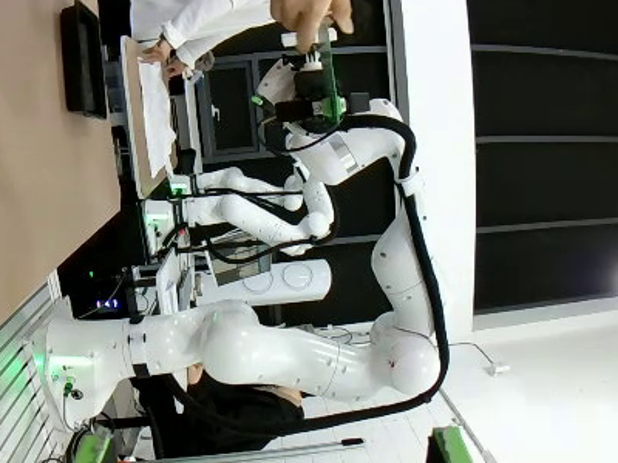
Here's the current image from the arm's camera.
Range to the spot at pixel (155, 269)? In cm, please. 208.5 centimetres
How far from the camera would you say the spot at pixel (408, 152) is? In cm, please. 93.3 centimetres
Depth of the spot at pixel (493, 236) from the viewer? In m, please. 5.271 metres
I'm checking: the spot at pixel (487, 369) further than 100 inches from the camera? yes
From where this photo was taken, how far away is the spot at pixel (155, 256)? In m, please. 2.130 metres
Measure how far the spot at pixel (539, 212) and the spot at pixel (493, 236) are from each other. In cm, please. 56.2 centimetres
